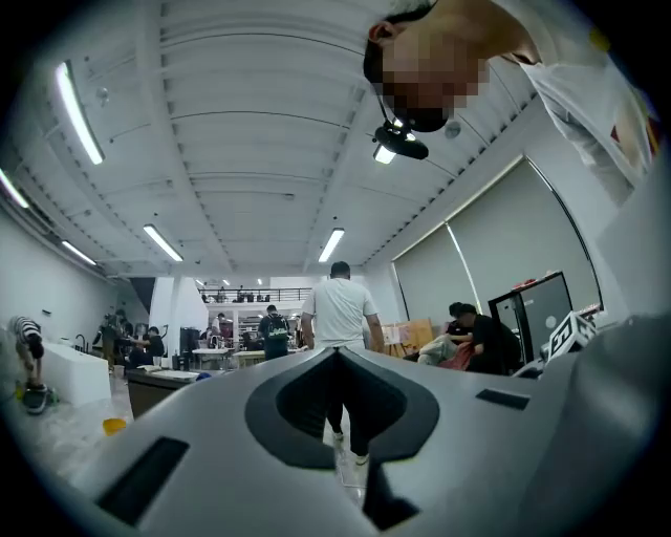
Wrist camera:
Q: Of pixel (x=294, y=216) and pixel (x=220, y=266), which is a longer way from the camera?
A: Pixel (x=220, y=266)
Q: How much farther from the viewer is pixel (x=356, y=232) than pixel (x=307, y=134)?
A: 188 cm
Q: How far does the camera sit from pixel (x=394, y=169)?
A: 183 cm
